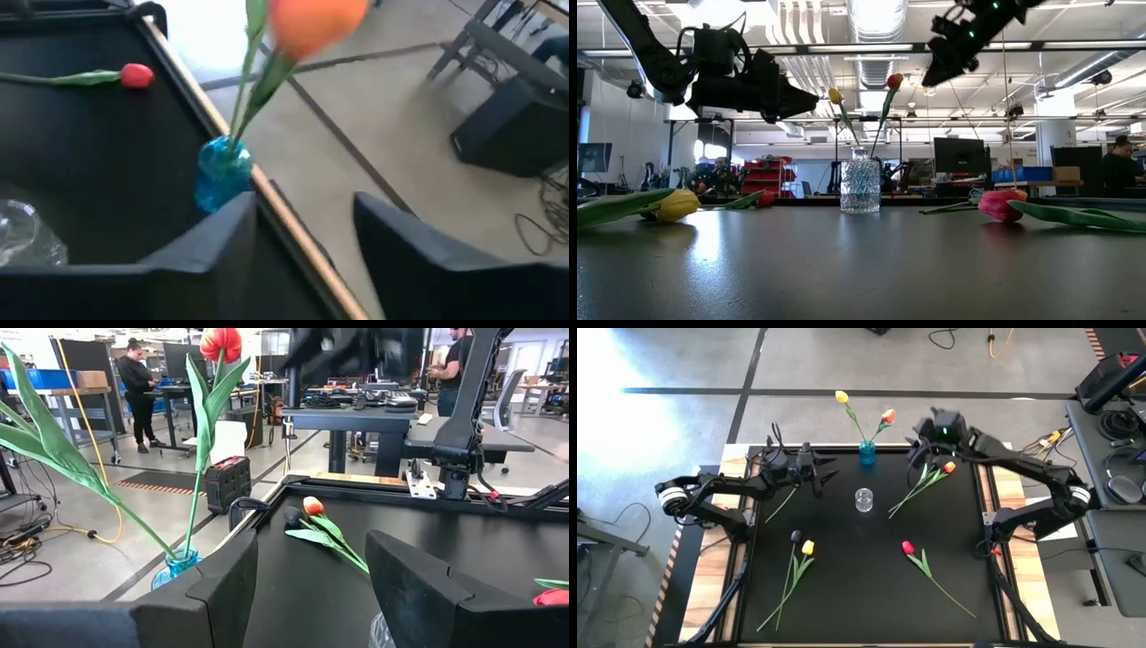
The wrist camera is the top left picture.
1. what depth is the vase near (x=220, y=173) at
Somewhere near 32.1 cm.
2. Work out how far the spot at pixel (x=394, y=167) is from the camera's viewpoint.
Looks like 174.4 cm.
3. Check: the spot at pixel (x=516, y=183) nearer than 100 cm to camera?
no
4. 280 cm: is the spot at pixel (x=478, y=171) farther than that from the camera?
no
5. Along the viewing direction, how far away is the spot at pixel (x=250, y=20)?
It's 26.4 cm away.
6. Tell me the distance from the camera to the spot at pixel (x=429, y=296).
Its depth is about 6.2 cm.
